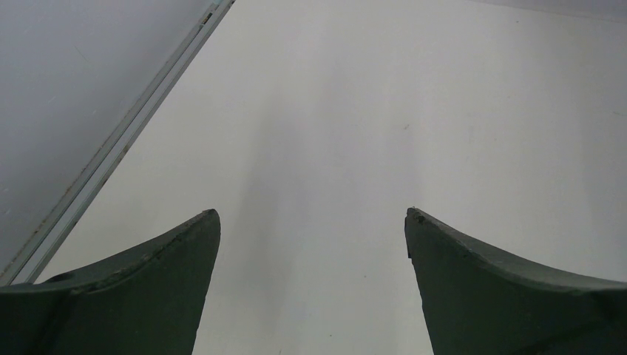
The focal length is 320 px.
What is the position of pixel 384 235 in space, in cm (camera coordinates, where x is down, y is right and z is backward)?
(4.4, 5.4, -24.5)

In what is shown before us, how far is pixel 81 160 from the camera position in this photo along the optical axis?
32.0cm

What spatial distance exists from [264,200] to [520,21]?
41.1 cm

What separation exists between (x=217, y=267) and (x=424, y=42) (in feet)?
1.124

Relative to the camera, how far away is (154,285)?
0.086m

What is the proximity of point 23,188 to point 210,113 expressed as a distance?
171 mm

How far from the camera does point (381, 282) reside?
225 millimetres

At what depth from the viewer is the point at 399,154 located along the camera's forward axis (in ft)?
0.945

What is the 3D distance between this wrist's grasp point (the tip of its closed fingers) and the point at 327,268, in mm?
94

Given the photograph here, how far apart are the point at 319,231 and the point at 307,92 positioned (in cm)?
15.7

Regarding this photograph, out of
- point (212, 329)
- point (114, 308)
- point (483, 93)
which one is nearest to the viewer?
point (114, 308)

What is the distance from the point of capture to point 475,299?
0.282 feet

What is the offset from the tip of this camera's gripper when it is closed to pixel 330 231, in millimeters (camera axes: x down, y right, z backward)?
(23, 13, -97)

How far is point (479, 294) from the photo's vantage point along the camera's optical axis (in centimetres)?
8.4

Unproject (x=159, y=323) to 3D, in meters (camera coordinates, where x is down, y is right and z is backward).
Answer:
(0.041, -0.044, -0.089)

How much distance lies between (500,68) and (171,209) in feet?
1.225

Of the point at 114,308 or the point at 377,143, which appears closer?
the point at 114,308

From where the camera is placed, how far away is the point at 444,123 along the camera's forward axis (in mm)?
310

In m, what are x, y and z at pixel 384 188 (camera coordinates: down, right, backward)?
(0.008, 0.059, -0.268)

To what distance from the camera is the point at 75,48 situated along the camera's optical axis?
0.294 metres

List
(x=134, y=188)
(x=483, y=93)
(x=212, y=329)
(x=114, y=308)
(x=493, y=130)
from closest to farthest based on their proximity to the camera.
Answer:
(x=114, y=308)
(x=212, y=329)
(x=134, y=188)
(x=493, y=130)
(x=483, y=93)

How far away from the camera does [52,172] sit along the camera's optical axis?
29.6 cm

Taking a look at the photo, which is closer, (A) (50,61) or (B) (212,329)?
(B) (212,329)

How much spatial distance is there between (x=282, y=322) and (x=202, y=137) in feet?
0.590

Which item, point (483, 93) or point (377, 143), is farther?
point (483, 93)

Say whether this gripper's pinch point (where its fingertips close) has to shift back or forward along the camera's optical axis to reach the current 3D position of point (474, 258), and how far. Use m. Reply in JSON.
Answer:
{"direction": "back", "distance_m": 0.062}

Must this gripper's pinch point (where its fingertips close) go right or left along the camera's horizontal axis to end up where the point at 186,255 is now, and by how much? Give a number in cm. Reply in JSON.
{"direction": "left", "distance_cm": 4.2}
